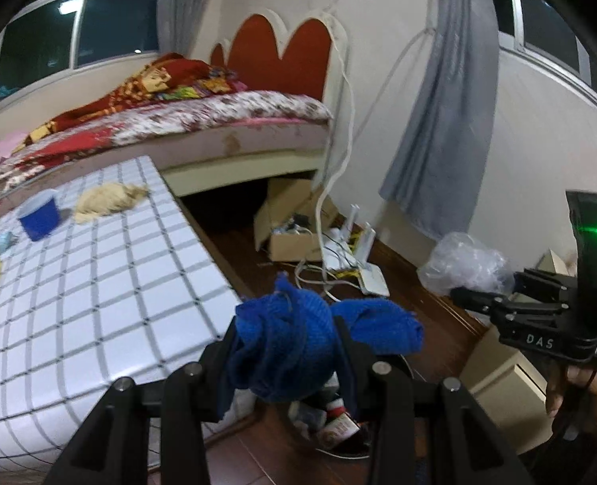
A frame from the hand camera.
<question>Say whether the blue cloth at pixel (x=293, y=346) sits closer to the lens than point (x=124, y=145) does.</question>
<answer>Yes.</answer>
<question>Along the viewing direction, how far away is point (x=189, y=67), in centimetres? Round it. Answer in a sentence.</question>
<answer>The range from the camera to point (x=189, y=67) is 104 centimetres.</answer>
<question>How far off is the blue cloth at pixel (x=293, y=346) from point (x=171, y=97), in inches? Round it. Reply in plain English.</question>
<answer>Straight-line distance, point (x=171, y=97) to the blue cloth at pixel (x=293, y=346): 58 inches.</answer>
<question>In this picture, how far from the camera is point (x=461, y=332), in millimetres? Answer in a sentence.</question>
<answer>From the viewpoint of this photo, point (x=461, y=332) is 725 millimetres away.</answer>
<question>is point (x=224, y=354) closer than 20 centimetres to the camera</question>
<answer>Yes.</answer>
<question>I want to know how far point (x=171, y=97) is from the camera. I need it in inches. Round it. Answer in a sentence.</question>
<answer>Point (x=171, y=97) has a depth from the camera of 42 inches.</answer>
